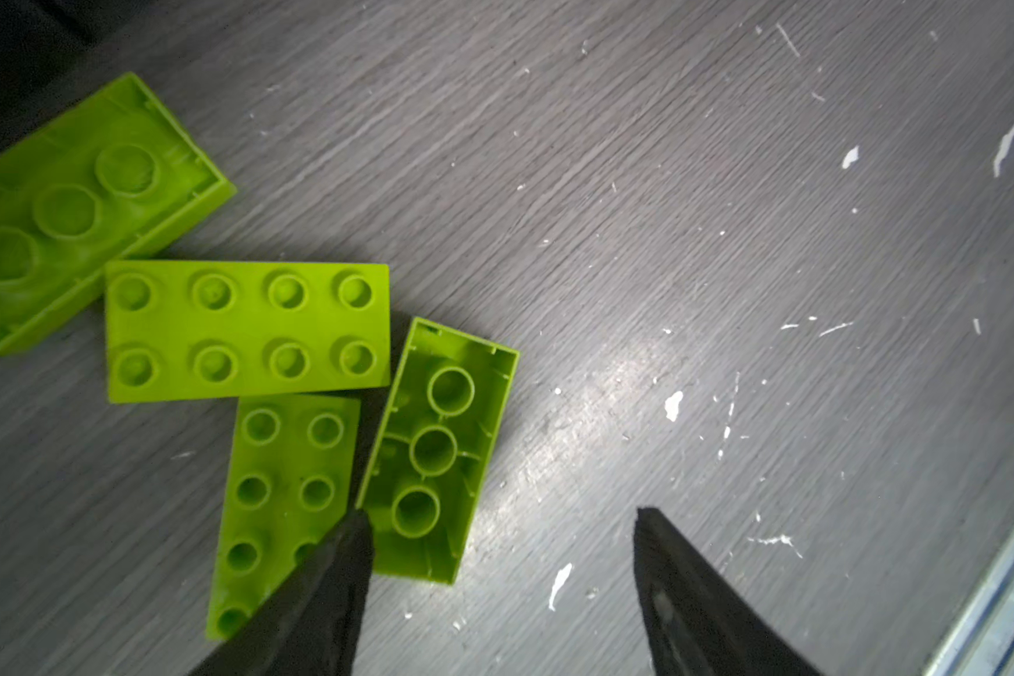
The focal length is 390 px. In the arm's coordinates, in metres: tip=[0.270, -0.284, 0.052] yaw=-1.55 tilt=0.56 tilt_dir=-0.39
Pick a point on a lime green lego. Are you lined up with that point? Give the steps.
Lime green lego: at (440, 424)
Where the gripper would land: (481, 513)
Error right in the picture: about -0.012 m
Error up in the picture: about 0.023 m
Picture right, in the arm's axes = (cos(yaw), sin(yaw)) = (cos(-1.55), sin(-1.55)) = (0.021, -1.000)
Picture up, in the arm's axes = (-sin(yaw), cos(yaw)) = (1.000, 0.021)
Move = error right * picture right + error up * picture up = -0.012 * (0.021, -1.000) + 0.023 * (1.000, 0.021) = (0.023, 0.012) m
Goal = tip + move = (0.270, -0.284) + (0.023, 0.012) = (0.293, -0.272) m
Distance to move = sqrt(0.023^2 + 0.012^2) = 0.026 m
Lined up (within 0.02 m)? 0.026 >= 0.02, so no
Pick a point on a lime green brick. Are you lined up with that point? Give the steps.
Lime green brick: at (214, 328)
Where the gripper would land: (481, 513)
Error right in the picture: about -0.066 m
Error up in the picture: about 0.047 m
Picture right, in the arm's axes = (cos(yaw), sin(yaw)) = (cos(-1.55), sin(-1.55)) = (0.021, -1.000)
Picture up, in the arm's axes = (-sin(yaw), cos(yaw)) = (1.000, 0.021)
Move = error right * picture right + error up * picture up = -0.066 * (0.021, -1.000) + 0.047 * (1.000, 0.021) = (0.046, 0.067) m
Goal = tip + move = (0.270, -0.284) + (0.046, 0.067) = (0.316, -0.217) m
Distance to move = sqrt(0.046^2 + 0.067^2) = 0.081 m
Lined up (within 0.02 m)? 0.081 >= 0.02, so no
